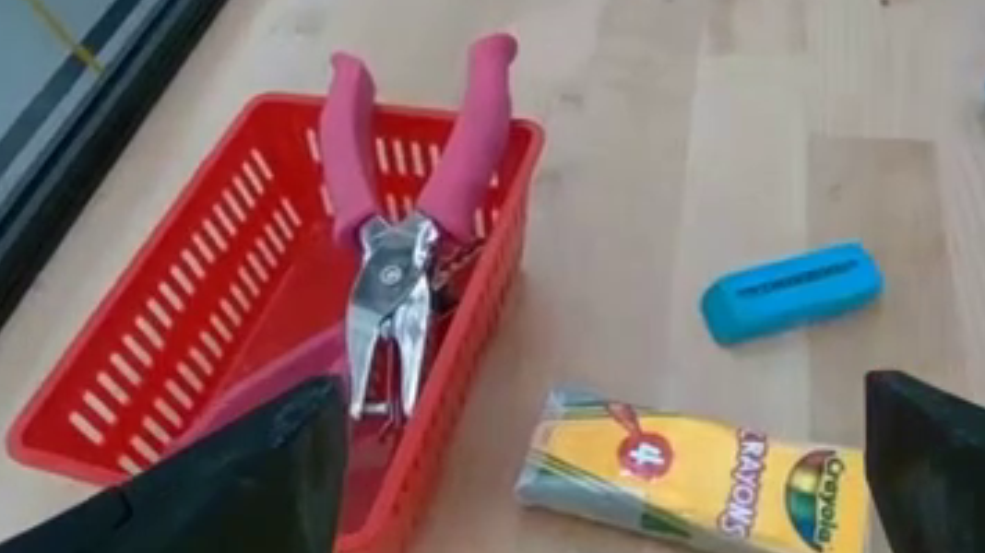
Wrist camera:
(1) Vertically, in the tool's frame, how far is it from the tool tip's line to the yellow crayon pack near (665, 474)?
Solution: down 8.7 centimeters
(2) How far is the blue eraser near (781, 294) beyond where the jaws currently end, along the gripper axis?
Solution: approximately 17.5 centimeters
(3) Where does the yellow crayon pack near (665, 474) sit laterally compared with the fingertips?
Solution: right 3.0 centimeters
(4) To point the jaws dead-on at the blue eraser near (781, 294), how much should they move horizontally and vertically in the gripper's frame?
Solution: right 7.6 centimeters / down 5.9 centimeters
